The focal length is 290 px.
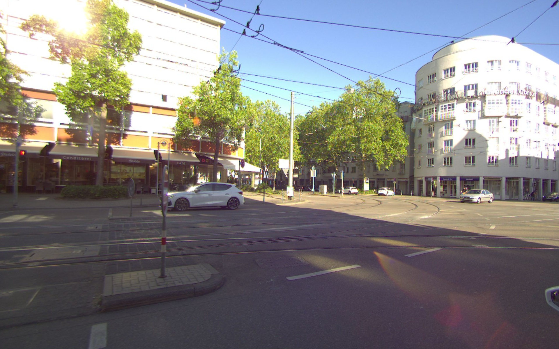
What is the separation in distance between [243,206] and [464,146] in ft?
144

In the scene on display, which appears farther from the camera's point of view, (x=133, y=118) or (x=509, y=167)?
(x=509, y=167)

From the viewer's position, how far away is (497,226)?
1059 cm

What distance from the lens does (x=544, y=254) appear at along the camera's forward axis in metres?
6.21

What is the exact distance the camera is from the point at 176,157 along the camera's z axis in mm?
25059

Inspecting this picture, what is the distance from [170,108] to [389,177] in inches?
2117

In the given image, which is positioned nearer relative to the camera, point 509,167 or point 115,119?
point 115,119

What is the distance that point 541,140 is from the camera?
1906 inches

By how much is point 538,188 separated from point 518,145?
56.3 ft

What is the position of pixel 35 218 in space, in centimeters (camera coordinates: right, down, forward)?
(-831, 136, 969)

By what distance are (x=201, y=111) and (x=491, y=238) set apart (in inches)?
869

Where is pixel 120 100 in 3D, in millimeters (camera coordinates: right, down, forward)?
(-12001, -5448, 21388)

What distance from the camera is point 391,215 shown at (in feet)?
43.5

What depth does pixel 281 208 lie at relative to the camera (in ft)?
50.4

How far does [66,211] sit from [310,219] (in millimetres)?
10407

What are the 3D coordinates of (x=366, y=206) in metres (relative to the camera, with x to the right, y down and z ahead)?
(5.55, 1.89, 18.83)

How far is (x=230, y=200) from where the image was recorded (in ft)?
50.5

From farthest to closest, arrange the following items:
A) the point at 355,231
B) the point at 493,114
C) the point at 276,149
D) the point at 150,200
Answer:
the point at 493,114 → the point at 276,149 → the point at 150,200 → the point at 355,231

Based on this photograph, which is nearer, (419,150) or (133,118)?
(133,118)

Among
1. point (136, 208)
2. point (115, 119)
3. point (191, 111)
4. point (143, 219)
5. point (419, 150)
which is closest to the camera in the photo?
point (143, 219)

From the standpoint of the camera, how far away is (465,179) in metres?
48.4

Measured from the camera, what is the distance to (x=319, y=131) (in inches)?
2615

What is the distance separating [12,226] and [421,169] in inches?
2165
